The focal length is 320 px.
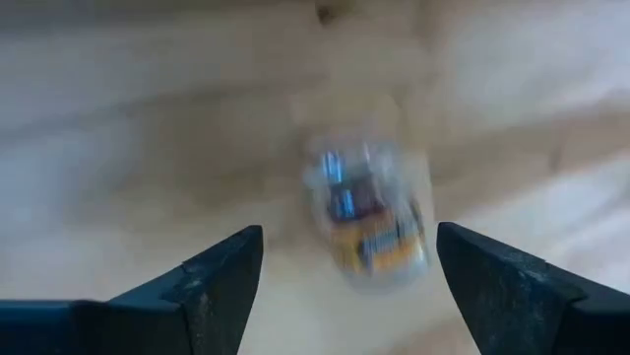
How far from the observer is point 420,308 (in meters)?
0.183

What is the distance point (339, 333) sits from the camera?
6.48 inches

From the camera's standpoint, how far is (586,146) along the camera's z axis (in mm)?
213

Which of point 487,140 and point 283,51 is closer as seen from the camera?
point 283,51

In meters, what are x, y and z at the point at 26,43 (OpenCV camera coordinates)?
(-0.093, -0.043, 0.101)

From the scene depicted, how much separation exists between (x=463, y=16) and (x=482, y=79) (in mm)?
34

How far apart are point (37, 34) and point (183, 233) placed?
0.267 ft

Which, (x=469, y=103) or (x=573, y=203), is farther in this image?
(x=573, y=203)

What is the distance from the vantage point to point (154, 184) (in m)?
0.121

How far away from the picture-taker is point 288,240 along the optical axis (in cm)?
14.5

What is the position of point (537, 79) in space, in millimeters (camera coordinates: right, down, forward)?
(130, -59, 186)

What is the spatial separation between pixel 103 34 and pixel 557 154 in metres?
0.250

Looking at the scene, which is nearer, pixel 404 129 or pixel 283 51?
pixel 283 51

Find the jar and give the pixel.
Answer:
(373, 222)

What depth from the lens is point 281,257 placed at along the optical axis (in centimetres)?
14.5

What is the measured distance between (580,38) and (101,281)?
0.283 metres

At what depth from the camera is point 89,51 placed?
0.351ft

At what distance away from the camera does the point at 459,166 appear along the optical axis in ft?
0.573
